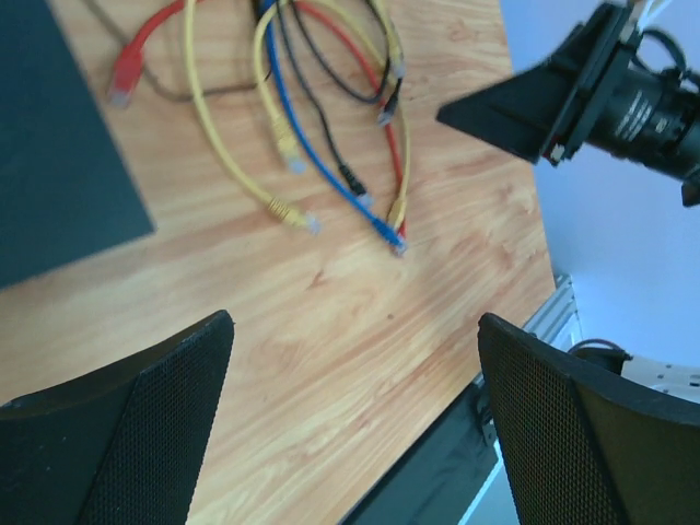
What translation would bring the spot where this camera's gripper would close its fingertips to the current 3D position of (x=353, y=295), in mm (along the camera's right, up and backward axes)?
(-2, -8, -247)

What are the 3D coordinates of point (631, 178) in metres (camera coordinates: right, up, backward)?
(0.443, 0.140, -0.682)

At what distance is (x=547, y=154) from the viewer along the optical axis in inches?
11.75

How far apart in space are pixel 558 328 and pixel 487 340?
680mm

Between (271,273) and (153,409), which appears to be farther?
(271,273)

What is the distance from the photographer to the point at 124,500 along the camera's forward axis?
0.081 metres

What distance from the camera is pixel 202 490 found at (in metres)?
0.284

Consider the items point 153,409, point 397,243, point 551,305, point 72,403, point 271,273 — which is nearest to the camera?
point 72,403

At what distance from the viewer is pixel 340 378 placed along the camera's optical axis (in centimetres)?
37.9

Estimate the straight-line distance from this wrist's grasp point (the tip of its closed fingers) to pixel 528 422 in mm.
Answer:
65

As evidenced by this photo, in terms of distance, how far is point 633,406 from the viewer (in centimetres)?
7.3

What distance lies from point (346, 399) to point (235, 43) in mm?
307

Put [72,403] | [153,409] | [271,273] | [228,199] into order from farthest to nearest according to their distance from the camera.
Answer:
[271,273], [228,199], [153,409], [72,403]

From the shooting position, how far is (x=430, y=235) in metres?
0.489

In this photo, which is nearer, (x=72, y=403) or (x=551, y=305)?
(x=72, y=403)

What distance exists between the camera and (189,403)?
111mm

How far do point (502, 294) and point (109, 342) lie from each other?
0.500 m

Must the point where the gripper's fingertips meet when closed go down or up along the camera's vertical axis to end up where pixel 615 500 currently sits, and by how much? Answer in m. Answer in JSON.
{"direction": "down", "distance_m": 0.019}

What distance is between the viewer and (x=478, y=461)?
0.524 m

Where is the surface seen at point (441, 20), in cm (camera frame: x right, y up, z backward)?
(10.6, 31.1, -53.6)

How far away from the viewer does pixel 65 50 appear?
0.222 m

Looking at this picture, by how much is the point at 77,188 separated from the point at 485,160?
50.7cm

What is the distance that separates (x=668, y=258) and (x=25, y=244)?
82.7 centimetres

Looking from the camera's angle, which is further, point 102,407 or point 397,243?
point 397,243

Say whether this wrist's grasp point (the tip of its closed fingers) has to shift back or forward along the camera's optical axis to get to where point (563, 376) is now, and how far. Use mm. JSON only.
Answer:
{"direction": "back", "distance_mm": 58}

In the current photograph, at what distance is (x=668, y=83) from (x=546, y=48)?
0.486m

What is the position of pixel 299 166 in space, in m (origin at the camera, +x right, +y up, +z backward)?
(-0.048, 0.081, -0.349)
